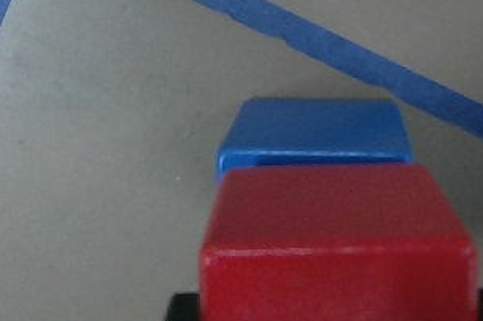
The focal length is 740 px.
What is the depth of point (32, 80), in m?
0.236
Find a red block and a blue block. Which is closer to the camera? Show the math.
Red block: pixel (339, 270), depth: about 13.5 cm
Blue block: pixel (275, 132), depth: about 19.7 cm
Comparison: 13.5 < 19.7
Closer: red block
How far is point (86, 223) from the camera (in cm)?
24.5
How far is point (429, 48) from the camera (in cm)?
22.3
